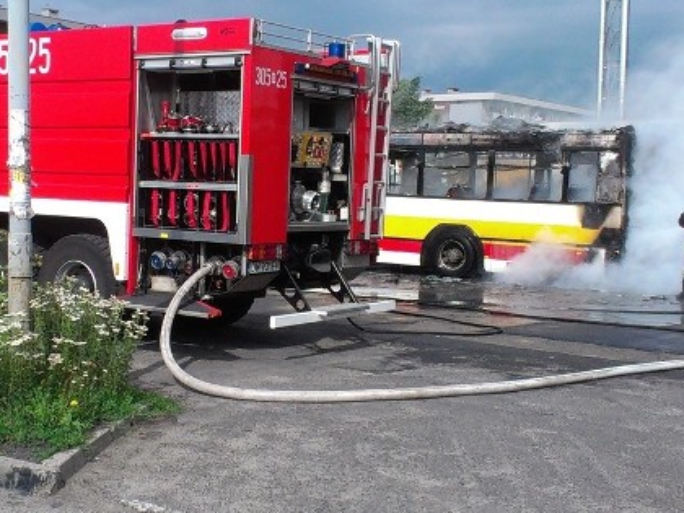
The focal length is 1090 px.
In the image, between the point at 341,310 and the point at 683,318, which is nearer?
the point at 341,310

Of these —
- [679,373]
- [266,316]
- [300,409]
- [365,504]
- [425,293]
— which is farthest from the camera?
[425,293]

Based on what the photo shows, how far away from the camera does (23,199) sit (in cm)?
743

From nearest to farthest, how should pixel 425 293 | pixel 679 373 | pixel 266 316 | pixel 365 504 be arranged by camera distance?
pixel 365 504
pixel 679 373
pixel 266 316
pixel 425 293

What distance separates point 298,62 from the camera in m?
9.99

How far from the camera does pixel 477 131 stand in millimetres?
19081

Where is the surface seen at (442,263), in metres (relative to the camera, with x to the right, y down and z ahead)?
(1.70, 0.11, 18.89)

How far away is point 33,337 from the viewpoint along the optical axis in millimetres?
6918

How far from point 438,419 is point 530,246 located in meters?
10.9

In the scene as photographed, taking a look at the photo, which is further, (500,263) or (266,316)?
(500,263)

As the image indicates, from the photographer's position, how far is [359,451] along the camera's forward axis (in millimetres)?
6922

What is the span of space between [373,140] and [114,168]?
8.83 ft

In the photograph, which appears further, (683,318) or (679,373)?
(683,318)

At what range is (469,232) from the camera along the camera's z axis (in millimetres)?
18739

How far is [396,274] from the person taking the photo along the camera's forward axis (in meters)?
19.7

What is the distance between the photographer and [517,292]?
17446 millimetres

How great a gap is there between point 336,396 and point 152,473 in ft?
6.67

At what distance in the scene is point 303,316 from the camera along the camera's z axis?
32.2ft

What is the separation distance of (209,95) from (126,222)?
1431 mm

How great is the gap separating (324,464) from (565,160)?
12395mm

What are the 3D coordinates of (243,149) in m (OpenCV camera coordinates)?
(-0.86, -0.93, 9.42)

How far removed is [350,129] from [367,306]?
5.97 feet

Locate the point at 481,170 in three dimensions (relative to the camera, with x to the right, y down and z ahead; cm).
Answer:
(238, -149, 1902)
